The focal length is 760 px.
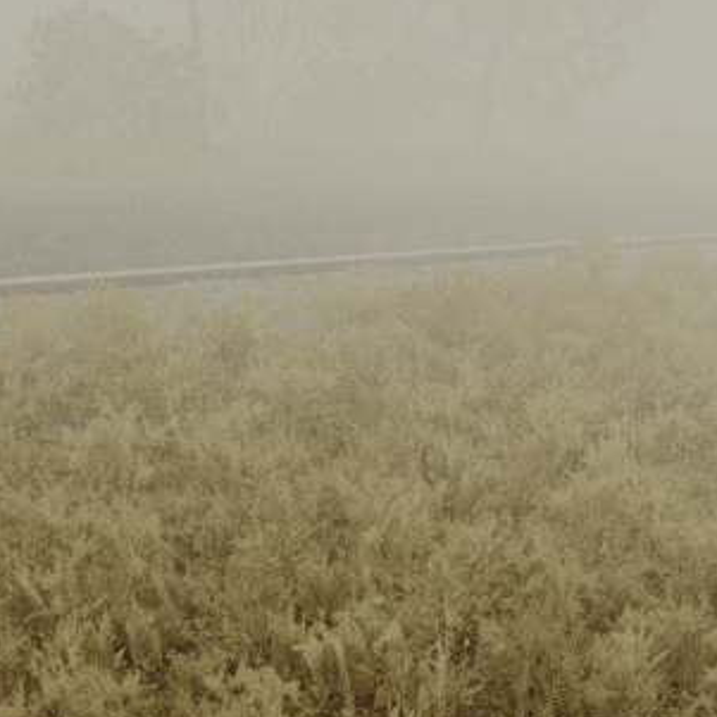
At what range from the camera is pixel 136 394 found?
559 centimetres

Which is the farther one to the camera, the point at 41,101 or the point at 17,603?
the point at 41,101

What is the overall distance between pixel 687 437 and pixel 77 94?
20.6 meters

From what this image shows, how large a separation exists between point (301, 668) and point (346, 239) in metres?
9.43

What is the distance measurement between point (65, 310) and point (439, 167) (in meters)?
19.5

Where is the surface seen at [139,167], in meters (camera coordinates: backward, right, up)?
(-19.23, -4.87, 4.08)

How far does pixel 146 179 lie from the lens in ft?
63.3

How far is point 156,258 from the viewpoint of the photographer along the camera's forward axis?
1033cm

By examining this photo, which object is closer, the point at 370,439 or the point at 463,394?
the point at 370,439

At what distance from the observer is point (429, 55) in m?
33.1

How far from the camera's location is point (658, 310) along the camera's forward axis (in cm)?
989

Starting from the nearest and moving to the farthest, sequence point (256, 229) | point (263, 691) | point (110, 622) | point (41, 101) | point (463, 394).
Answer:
1. point (263, 691)
2. point (110, 622)
3. point (463, 394)
4. point (256, 229)
5. point (41, 101)

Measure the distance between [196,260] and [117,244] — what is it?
118cm

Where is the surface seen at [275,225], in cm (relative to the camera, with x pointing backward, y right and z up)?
(-1283, -124, 195)

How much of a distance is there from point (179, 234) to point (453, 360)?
5868 mm

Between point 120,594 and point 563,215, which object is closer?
point 120,594

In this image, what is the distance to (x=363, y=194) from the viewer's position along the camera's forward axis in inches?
676

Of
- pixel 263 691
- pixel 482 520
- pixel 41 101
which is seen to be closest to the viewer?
pixel 263 691

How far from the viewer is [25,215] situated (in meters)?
12.1

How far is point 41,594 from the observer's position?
371cm

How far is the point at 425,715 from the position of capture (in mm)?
3133
